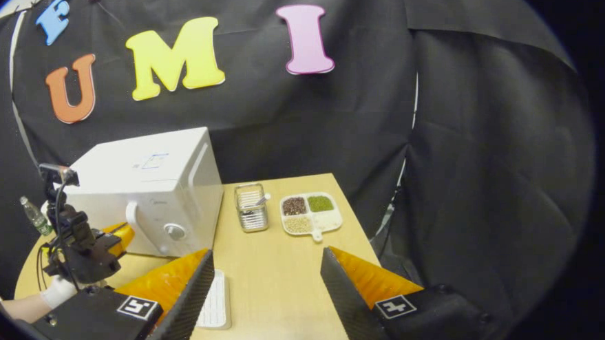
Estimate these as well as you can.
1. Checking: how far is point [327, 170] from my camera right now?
roughly 95.3 cm
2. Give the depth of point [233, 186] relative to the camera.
roughly 75.6 cm
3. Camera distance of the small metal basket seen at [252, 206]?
roughly 52.1 cm
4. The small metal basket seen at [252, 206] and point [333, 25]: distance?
roughly 74.0 cm
